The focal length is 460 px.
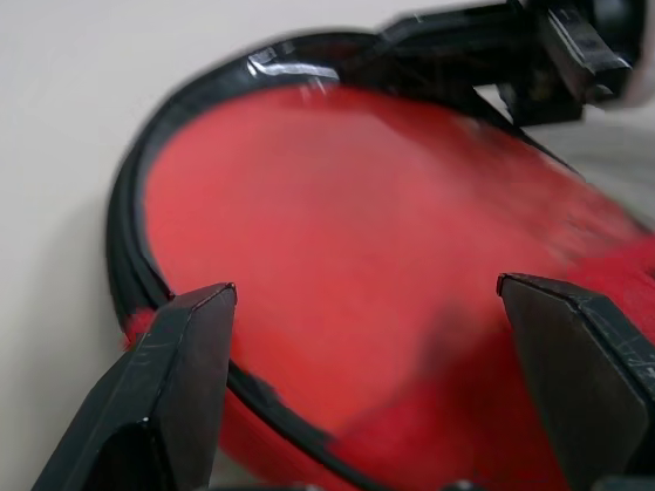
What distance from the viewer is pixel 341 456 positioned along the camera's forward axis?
9.0 cm

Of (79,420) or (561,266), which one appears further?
(561,266)

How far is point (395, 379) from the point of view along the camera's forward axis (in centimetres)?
10.6

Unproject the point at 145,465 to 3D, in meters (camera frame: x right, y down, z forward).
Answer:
(-0.024, 0.029, 0.061)

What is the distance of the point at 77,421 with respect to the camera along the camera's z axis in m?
0.06

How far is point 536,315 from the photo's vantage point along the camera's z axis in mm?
89

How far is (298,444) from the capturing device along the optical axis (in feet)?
0.29

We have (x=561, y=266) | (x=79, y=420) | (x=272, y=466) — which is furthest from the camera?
(x=561, y=266)

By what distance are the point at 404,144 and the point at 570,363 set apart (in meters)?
0.11

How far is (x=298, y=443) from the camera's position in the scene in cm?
9.0

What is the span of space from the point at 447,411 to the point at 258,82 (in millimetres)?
142

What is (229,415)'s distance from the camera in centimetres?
9.3

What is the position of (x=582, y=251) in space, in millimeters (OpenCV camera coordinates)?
(76, 2, 137)

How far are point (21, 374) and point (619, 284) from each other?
0.16 metres

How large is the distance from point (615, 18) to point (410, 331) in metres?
0.12

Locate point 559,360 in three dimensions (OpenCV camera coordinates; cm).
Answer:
(4.0, 2.0, 7.9)

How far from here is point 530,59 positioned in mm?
169

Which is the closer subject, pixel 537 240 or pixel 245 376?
pixel 245 376

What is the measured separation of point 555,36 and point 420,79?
5.3 centimetres

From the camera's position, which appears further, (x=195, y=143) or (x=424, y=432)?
(x=195, y=143)

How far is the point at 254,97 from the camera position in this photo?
0.595 ft

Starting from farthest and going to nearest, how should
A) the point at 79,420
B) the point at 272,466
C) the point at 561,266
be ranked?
the point at 561,266
the point at 272,466
the point at 79,420

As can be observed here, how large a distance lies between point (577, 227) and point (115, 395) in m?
0.14
